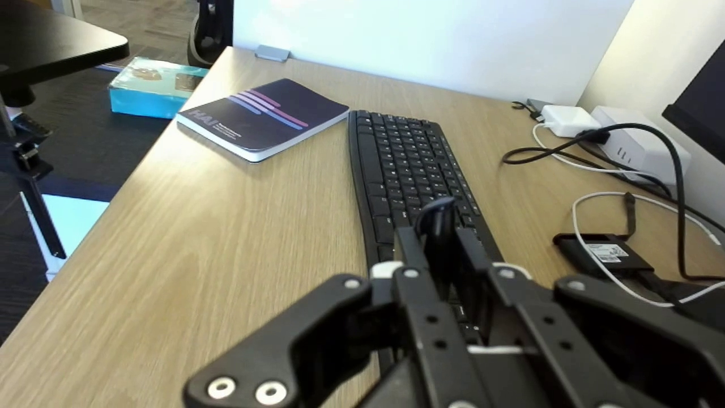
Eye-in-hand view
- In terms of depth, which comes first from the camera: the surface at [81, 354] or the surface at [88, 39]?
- the surface at [81, 354]
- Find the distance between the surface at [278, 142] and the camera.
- 20.0 in
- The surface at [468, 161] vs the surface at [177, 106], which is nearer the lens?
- the surface at [468, 161]
